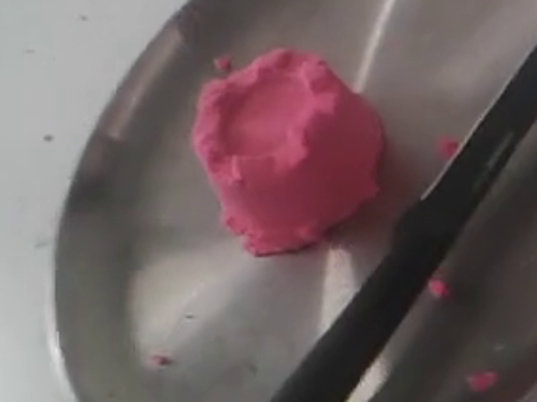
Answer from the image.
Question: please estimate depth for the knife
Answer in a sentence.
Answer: That's 30.7 centimetres.

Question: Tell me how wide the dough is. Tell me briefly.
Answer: The dough: about 6.5 centimetres.

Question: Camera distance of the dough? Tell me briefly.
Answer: Looks like 32.6 centimetres.

